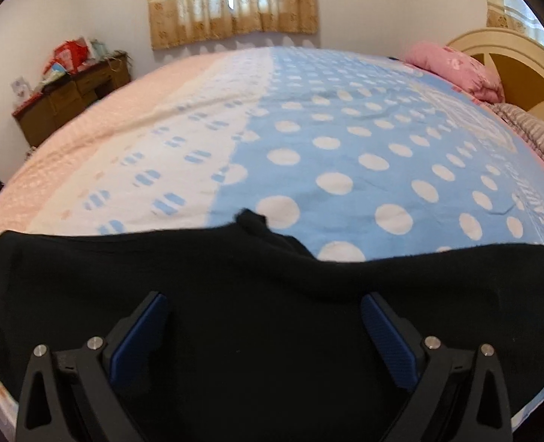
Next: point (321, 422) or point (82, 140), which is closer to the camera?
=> Closer: point (321, 422)
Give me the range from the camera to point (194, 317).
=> It's roughly 10.2 cm from the lens.
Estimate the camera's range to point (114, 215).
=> Depth: 17.0 cm.
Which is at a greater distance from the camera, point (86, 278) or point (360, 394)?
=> Point (86, 278) is more distant.
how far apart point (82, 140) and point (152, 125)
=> I'd say 15.1 cm.
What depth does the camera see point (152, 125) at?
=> 30.1 cm.
